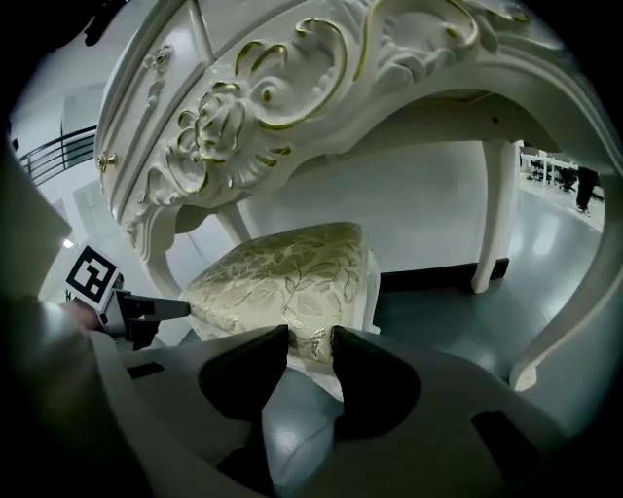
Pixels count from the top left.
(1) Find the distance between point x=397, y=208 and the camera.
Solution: 42.1 cm
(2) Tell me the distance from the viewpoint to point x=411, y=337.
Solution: 40.2 cm
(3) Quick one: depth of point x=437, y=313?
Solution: 41.2 cm
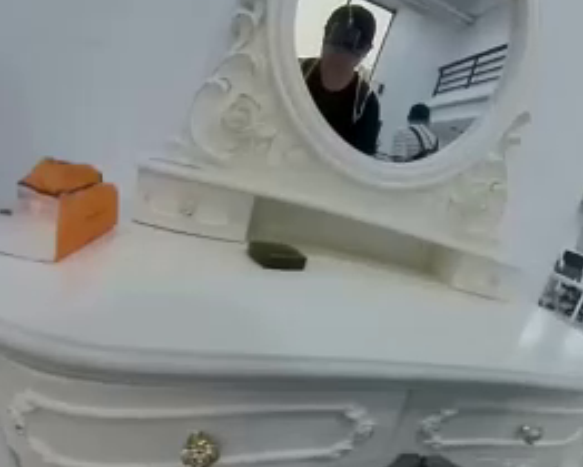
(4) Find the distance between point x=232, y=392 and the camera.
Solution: 26.7 cm
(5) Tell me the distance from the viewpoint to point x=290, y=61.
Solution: 56.8 cm
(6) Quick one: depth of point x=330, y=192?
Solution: 62.7 cm
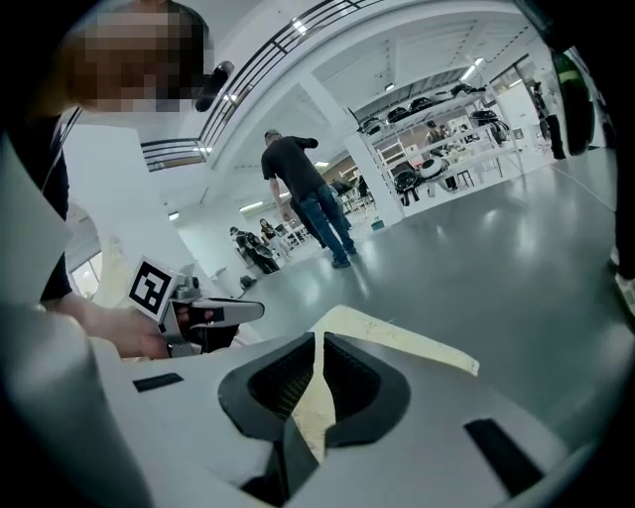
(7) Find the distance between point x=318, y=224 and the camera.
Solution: 148.6 cm
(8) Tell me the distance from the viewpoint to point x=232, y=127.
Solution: 178.5 cm
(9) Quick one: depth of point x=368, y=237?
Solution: 199.3 cm
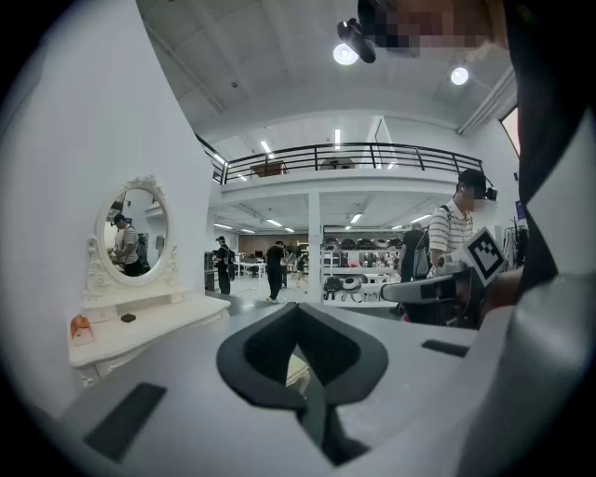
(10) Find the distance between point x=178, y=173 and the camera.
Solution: 88.3 cm
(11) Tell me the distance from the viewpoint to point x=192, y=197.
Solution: 106.5 cm
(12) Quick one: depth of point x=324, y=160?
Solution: 318.4 cm
